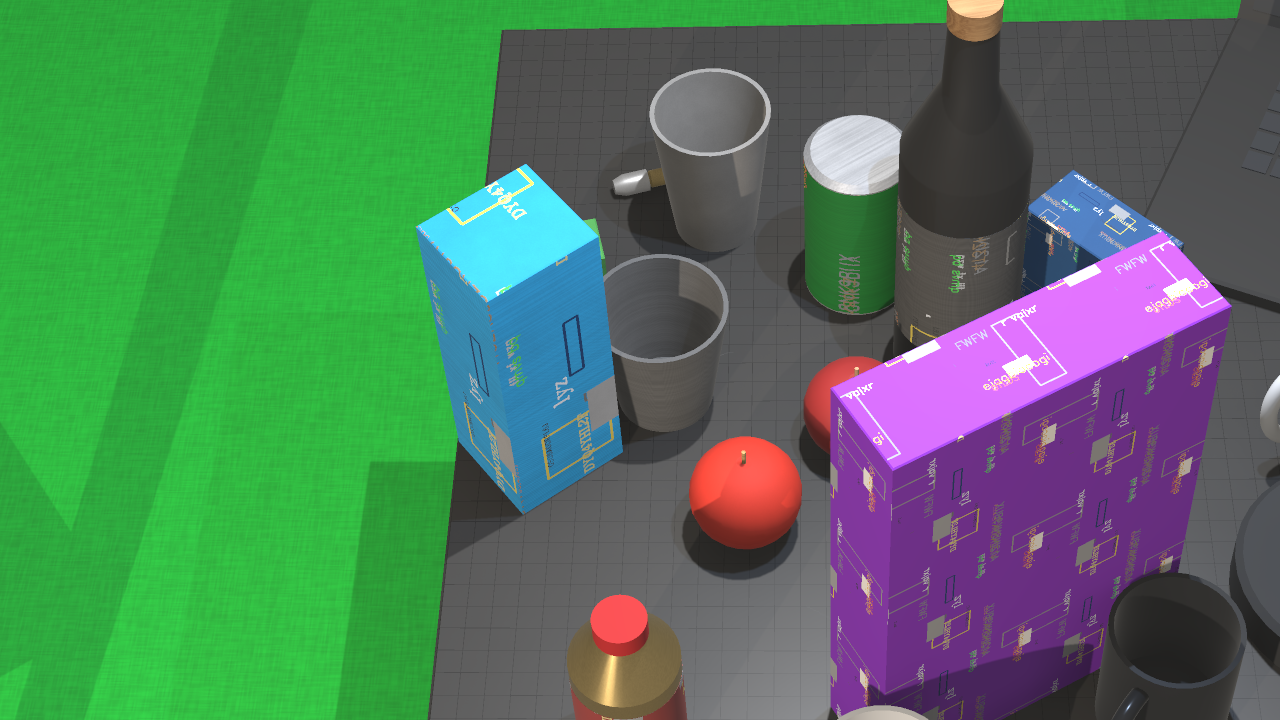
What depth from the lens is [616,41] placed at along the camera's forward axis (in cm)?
172.6

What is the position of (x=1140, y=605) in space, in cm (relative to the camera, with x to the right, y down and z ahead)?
(27.5, 13.5, 134.1)

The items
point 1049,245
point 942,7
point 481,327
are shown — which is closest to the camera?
point 481,327

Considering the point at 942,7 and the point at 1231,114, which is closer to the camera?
the point at 1231,114

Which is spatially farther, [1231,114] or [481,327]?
[1231,114]

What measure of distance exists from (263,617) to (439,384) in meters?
0.320

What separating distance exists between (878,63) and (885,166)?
0.243 m

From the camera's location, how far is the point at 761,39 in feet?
5.638

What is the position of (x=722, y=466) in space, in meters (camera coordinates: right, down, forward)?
(0.048, 0.062, 1.419)

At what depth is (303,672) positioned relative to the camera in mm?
2331

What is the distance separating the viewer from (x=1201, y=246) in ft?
5.122

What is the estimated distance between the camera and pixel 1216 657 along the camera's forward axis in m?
1.354

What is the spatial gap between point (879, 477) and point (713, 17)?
1768 millimetres

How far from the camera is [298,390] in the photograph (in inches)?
100.16

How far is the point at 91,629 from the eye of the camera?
7.796 feet

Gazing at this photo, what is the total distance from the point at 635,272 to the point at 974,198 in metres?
0.229

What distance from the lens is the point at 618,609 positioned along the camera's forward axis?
1.284m
